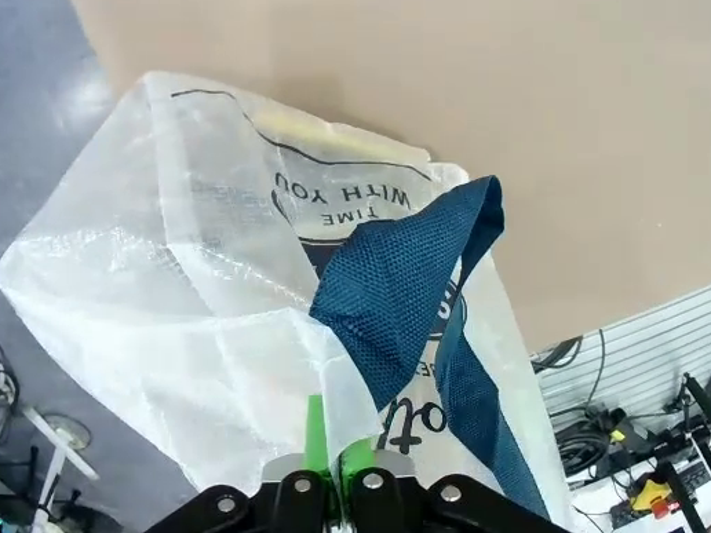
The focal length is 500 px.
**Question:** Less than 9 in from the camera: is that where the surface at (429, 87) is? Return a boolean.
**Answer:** false

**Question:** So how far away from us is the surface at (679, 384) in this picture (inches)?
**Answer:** ~33.0 in

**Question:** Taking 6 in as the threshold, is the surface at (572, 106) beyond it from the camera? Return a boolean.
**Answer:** true

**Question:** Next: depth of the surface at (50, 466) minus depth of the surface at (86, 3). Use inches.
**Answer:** ~62.8 in

